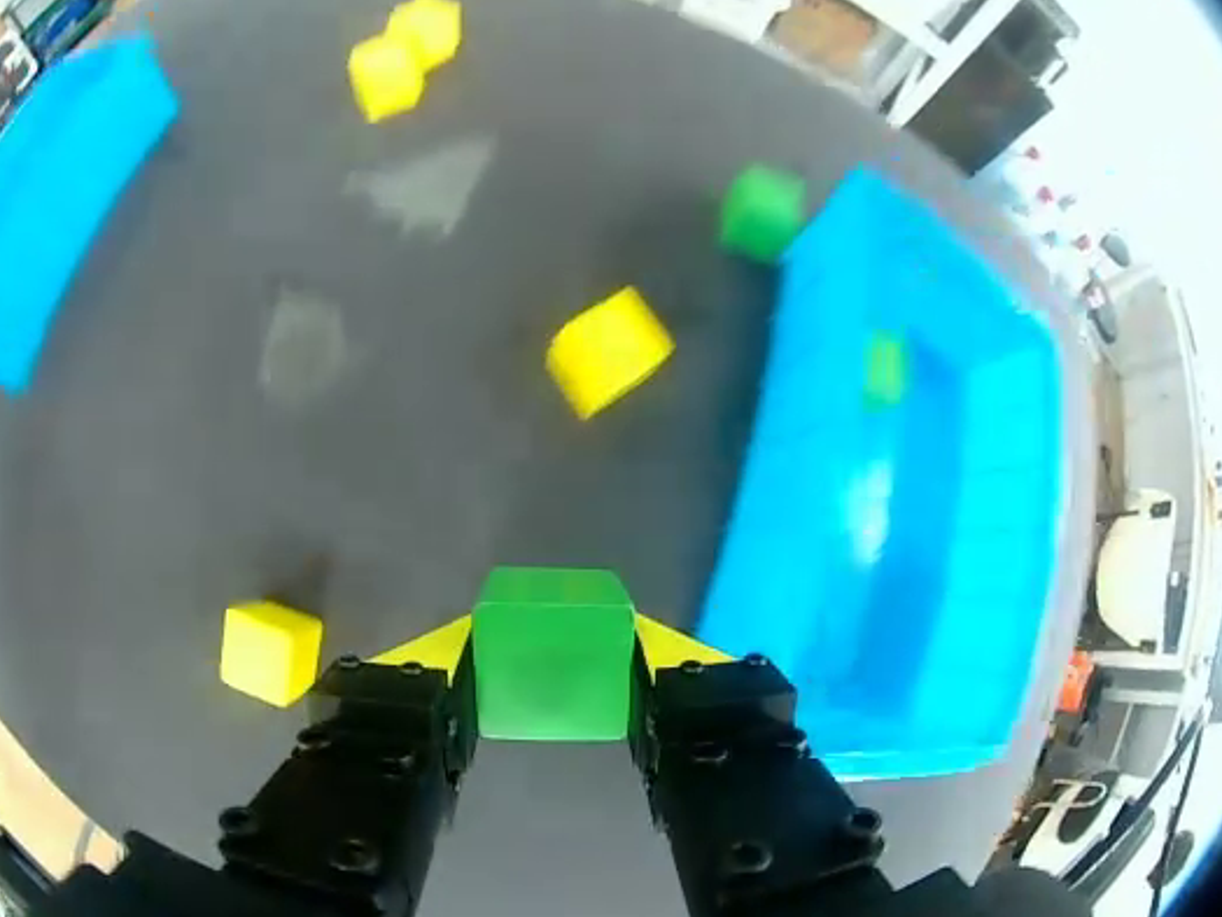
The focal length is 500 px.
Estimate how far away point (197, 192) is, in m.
0.193
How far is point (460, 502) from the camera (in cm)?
18.8
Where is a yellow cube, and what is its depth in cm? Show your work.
Position in the image: (614, 344)
Edges: (582, 312), (632, 388)
Size in the image = √((632 - 582)² + (388 - 312)²) = 91 px
True size ≈ 3.3 cm
Depth = focal length · true size / size in the image = 500 · 3.3 / 91 = 18.1 cm
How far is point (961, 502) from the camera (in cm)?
21.1
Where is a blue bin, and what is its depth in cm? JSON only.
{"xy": [889, 551], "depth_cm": 20.3}
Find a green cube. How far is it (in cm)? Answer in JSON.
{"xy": [551, 628], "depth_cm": 9.9}
